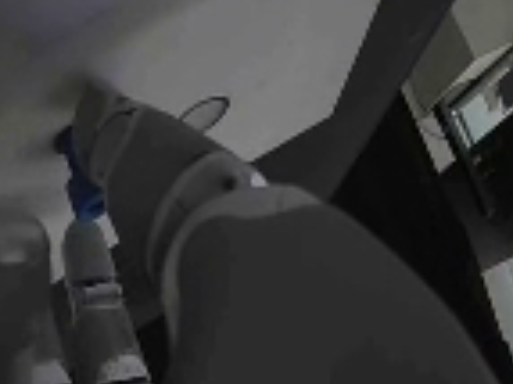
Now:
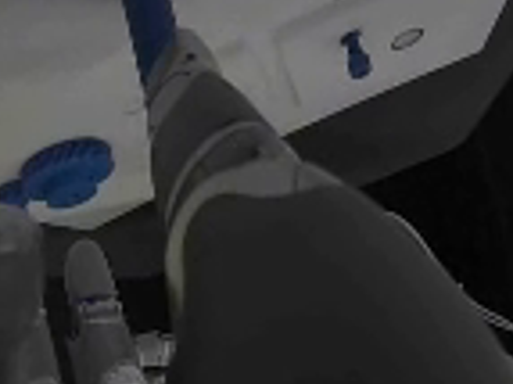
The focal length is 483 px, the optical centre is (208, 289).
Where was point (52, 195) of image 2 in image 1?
out of view
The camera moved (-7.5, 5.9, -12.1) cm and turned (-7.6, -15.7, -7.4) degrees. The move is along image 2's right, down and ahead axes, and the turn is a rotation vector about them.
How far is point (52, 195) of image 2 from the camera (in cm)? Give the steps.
Match in image 1: out of view, so can't triangulate
Depth ~ 28.5 cm
